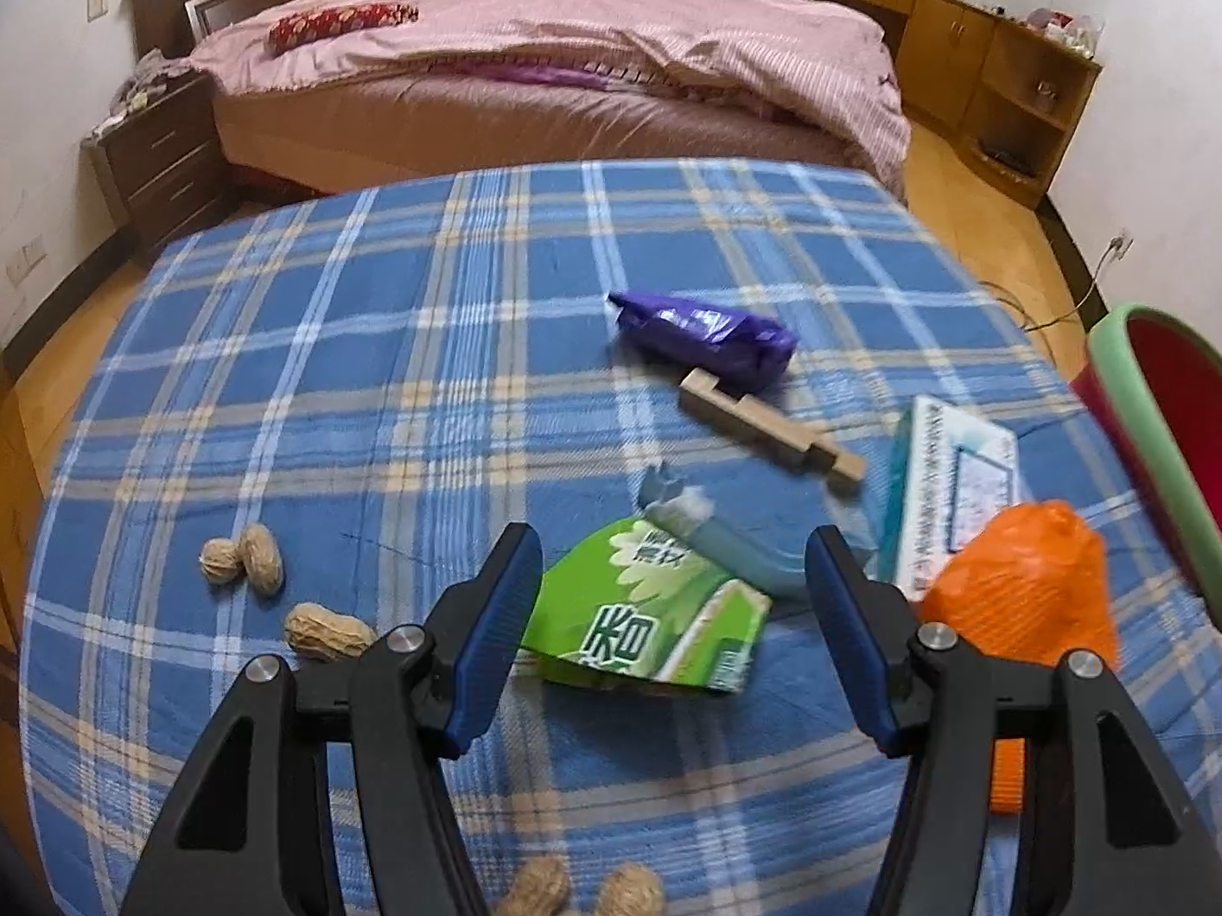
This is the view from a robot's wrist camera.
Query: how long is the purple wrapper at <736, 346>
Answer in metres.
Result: approx. 0.076 metres
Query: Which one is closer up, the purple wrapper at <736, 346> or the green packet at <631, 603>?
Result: the green packet
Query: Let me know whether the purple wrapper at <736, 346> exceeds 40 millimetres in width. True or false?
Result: false
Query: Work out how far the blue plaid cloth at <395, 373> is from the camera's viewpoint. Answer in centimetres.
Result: approx. 19.8 centimetres
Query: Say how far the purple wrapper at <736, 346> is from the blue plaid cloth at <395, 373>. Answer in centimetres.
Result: approx. 14.0 centimetres
